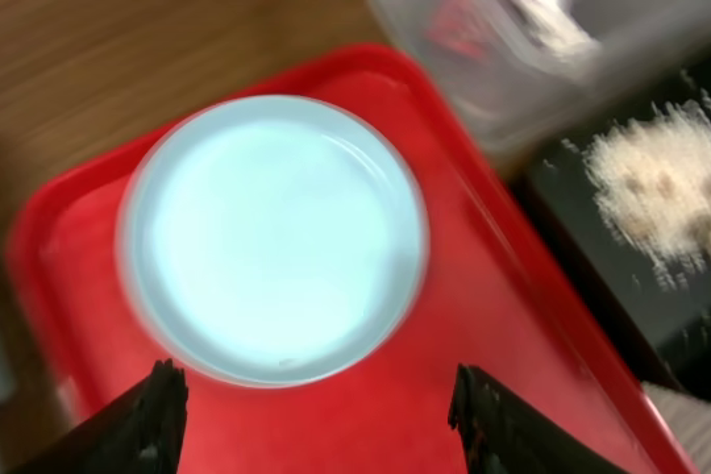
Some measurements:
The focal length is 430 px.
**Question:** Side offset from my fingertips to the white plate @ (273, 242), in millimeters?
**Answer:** 32 millimeters to the left.

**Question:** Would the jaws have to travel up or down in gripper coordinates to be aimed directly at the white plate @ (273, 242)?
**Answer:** Move the gripper down.

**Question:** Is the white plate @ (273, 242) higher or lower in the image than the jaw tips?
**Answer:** The white plate @ (273, 242) is higher in the image.

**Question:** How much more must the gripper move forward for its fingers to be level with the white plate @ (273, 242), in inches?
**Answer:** Estimated 7.0 inches.

